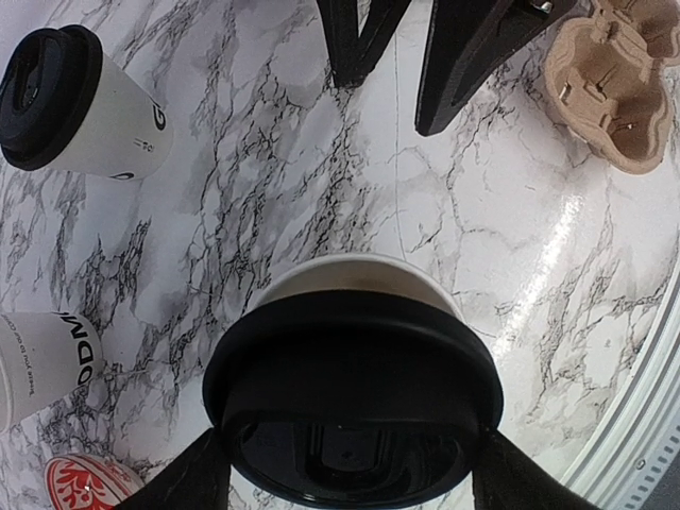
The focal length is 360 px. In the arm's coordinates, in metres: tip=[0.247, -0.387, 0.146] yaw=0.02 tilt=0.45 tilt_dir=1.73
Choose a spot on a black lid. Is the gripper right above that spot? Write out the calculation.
Black lid: at (351, 398)
Going straight down, the gripper lands at: (350, 448)
Offset right in the picture ~ 0.003 m
Offset up in the picture ~ 0.027 m
Picture right, in the arm's axes = (cos(yaw), sin(yaw)) = (cos(0.02), sin(0.02)) = (1.000, 0.020)
Picture up, in the arm's axes = (-sin(yaw), cos(yaw)) = (-0.020, 1.000)
Move = offset right * picture right + offset up * picture up = 0.003 * (1.000, 0.020) + 0.027 * (-0.020, 1.000) = (0.002, 0.027) m
Target = tip + move = (0.247, -0.387) + (0.002, 0.027) = (0.249, -0.360) m
Length of the move = sqrt(0.002**2 + 0.027**2) = 0.027 m
Lined up (within 0.02 m)? 0.027 >= 0.02, so no
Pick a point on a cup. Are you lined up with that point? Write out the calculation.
Cup: at (74, 114)
Going straight down, the gripper lands at: (350, 448)
Offset right in the picture ~ -0.137 m
Offset up in the picture ~ 0.131 m
Picture right, in the arm's axes = (cos(yaw), sin(yaw)) = (cos(0.02), sin(0.02)) = (1.000, 0.020)
Picture up, in the arm's axes = (-sin(yaw), cos(yaw)) = (-0.020, 1.000)
Move = offset right * picture right + offset up * picture up = -0.137 * (1.000, 0.020) + 0.131 * (-0.020, 1.000) = (-0.140, 0.128) m
Target = tip + move = (0.247, -0.387) + (-0.140, 0.128) = (0.107, -0.259) m
Length of the move = sqrt((-0.140)**2 + 0.128**2) = 0.190 m
Lined up (within 0.02 m)? 0.190 >= 0.02, so no
